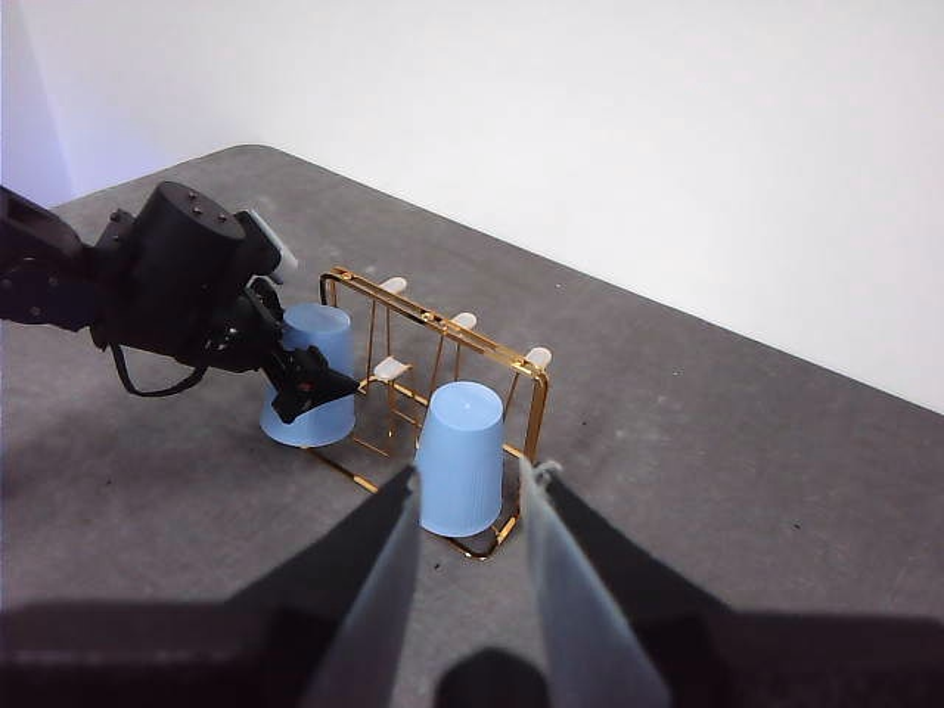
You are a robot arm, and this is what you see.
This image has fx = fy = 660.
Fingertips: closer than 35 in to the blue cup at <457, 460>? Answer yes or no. yes
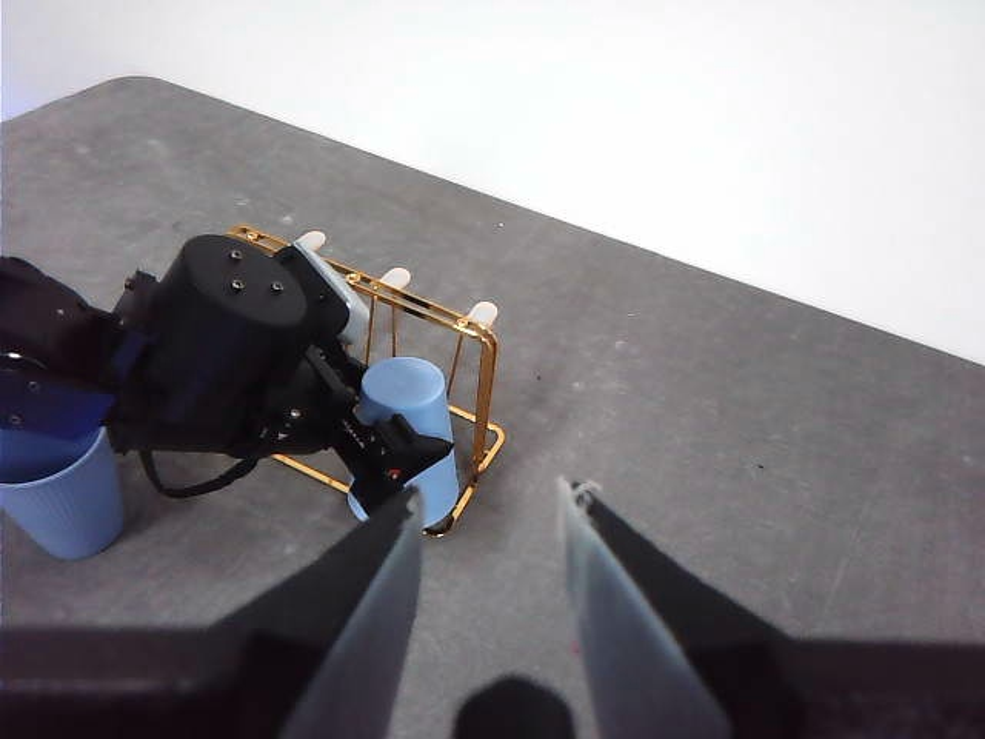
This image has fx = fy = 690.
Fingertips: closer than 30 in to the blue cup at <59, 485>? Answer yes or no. yes
